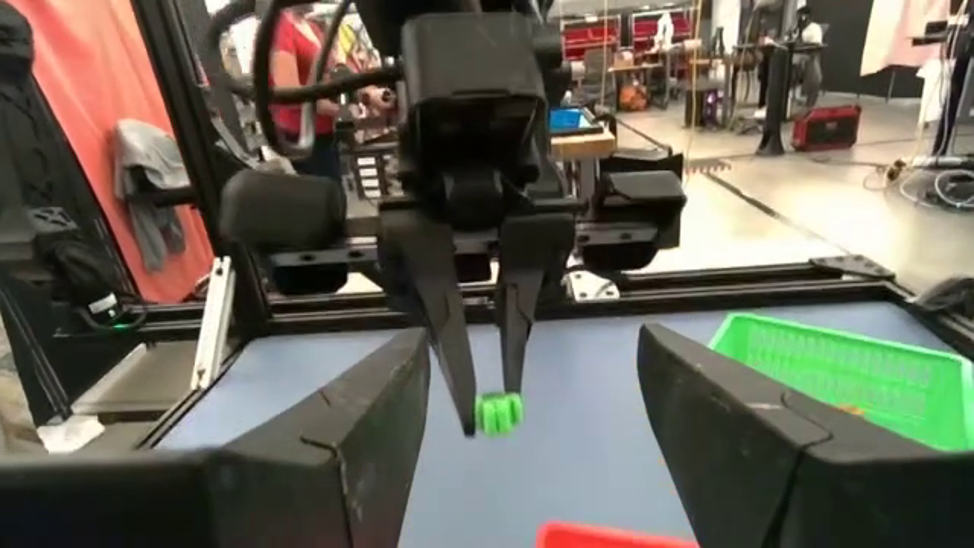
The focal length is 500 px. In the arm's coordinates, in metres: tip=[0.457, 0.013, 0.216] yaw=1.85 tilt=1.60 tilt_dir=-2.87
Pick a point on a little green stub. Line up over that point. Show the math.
Little green stub: at (498, 411)
Where the gripper would land: below the picture
Offset right in the picture ≈ -0.011 m
Offset up in the picture ≈ 0.047 m
Picture right, in the arm's axes = (cos(yaw), sin(yaw)) = (cos(1.85), sin(1.85)) = (-0.276, 0.961)
Picture up, in the arm's axes = (-sin(yaw), cos(yaw)) = (-0.961, -0.276)
Move = offset right * picture right + offset up * picture up = -0.011 * (-0.276, 0.961) + 0.047 * (-0.961, -0.276) = (-0.042, -0.024) m
New position = tip + move = (0.457, 0.013) + (-0.042, -0.024) = (0.415, -0.011) m
Length of the move = sqrt((-0.042)^2 + (-0.024)^2) = 0.048 m
Lined up already (within 0.02 m)? 0.048 >= 0.02, so no
